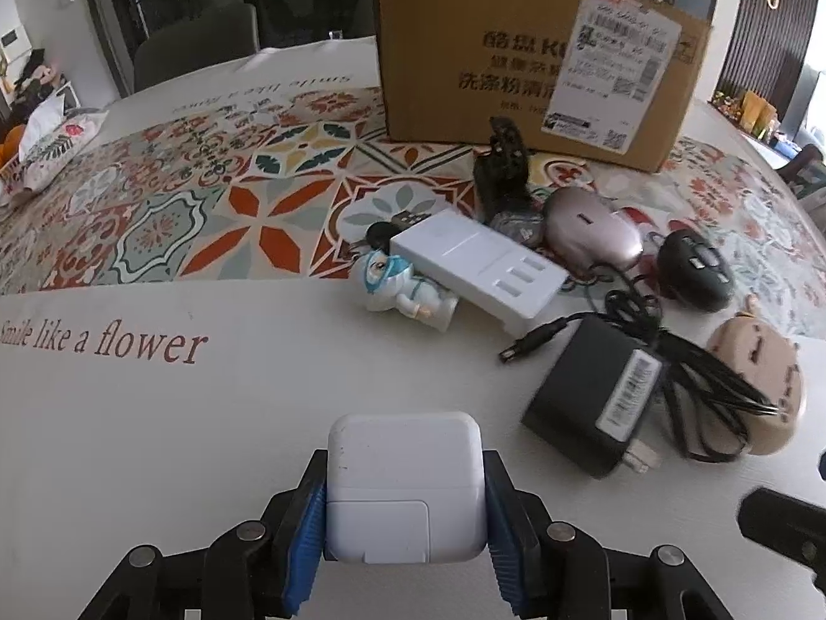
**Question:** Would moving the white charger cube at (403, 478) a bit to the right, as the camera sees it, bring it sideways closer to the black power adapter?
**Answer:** yes

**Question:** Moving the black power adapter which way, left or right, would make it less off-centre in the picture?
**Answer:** left

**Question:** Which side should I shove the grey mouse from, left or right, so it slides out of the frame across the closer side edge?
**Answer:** left

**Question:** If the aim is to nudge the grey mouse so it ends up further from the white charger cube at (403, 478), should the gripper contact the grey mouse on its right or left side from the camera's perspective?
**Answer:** left

